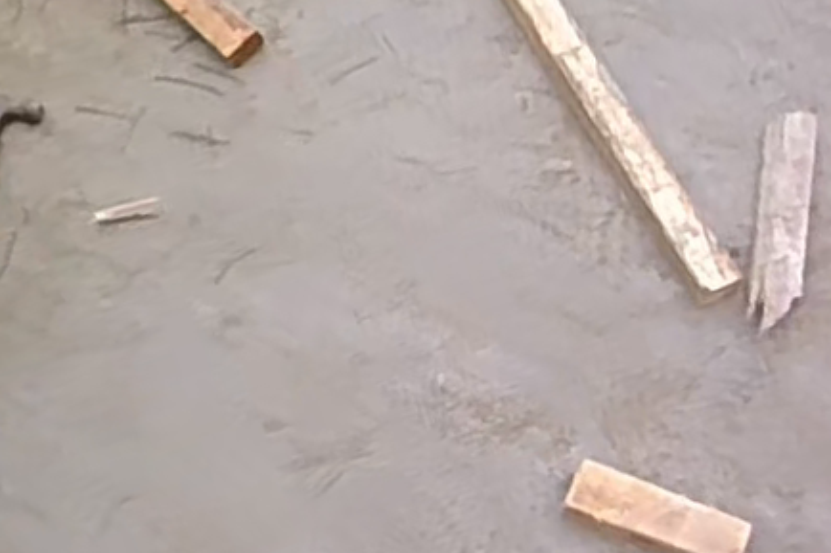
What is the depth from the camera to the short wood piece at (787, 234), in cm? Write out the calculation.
Edge pixels: (789, 111), (767, 332)
Physical span across the line of sight ≈ 28.4 cm
Span in the image = √((789 − 767)² + (332 − 111)²) = 222 px
Focal length ≈ 1160 px
Depth = focal length × physical span ÷ span in the image = 1160 × 28.4 ÷ 222 = 148.4 cm
